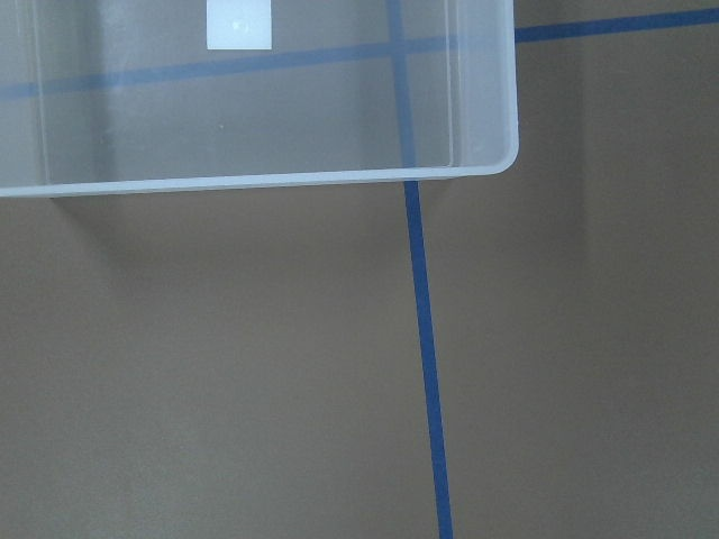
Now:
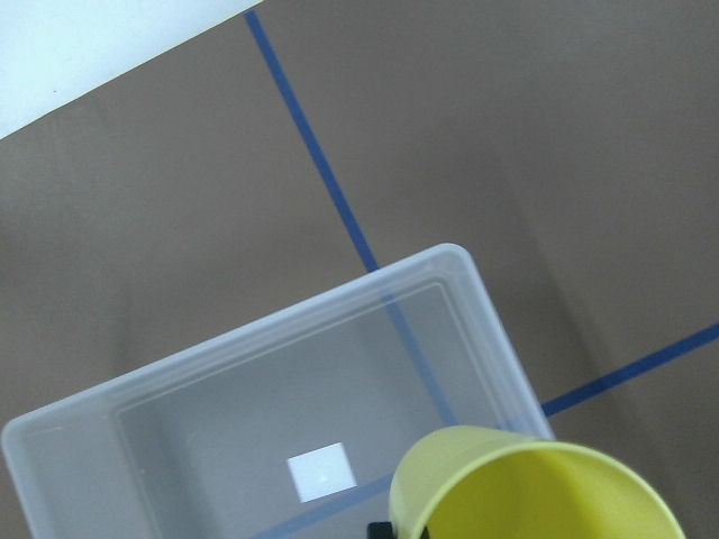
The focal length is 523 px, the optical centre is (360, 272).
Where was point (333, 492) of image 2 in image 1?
[245, 48]
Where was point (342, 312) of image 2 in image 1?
out of view
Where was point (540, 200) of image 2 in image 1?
out of view
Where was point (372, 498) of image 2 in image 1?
[287, 68]
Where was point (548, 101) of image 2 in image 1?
out of view
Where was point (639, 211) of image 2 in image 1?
out of view
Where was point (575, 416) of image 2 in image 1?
[523, 53]
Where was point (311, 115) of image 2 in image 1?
out of view
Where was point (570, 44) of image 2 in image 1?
out of view
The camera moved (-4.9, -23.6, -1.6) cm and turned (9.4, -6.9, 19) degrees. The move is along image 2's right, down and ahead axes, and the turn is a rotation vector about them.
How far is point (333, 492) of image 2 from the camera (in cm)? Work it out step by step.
In image 1: (245, 48)
Lens distortion: small
With the camera's turn undone = (245, 48) rotated by (-9.4, 6.9, -19) degrees = (265, 182)
Shift in y = 182 - 492 = -310 px
Pixels from centre = 182 - 272 = -90 px
Depth = (focal length * move down - pixels from centre * move ahead) / shift = (523 * (-23.6) - (-90) * (-1.6)) / (-310) = (-12342.8 - 144) / (-310) = -12486.8 / (-310) = 40.3 cm
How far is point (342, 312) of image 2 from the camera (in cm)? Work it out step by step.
In image 1: out of view, so can't triangulate
Depth: about 41.2 cm
